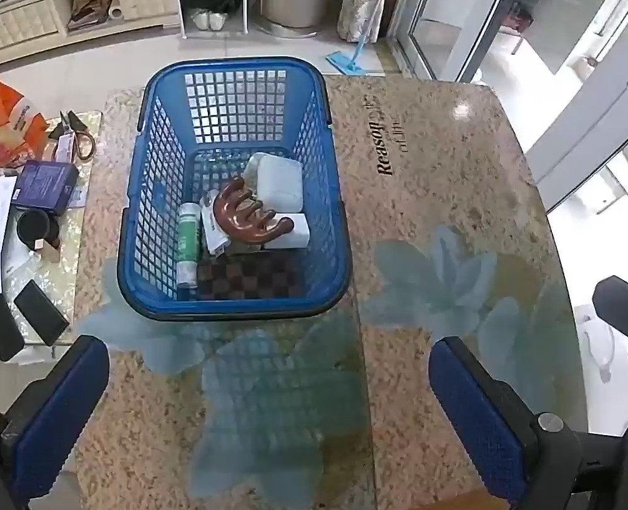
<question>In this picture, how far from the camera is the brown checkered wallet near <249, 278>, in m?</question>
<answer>About 0.381 metres.</answer>
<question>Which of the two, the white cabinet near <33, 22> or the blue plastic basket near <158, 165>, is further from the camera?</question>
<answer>The white cabinet.</answer>
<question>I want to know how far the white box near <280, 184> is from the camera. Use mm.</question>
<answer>About 399 millimetres.</answer>
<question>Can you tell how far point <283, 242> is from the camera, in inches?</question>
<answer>About 15.0 inches.</answer>
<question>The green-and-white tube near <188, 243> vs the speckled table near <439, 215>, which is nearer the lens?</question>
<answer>The green-and-white tube.</answer>
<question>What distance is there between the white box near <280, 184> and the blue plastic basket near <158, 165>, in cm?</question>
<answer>About 12.9 centimetres.</answer>
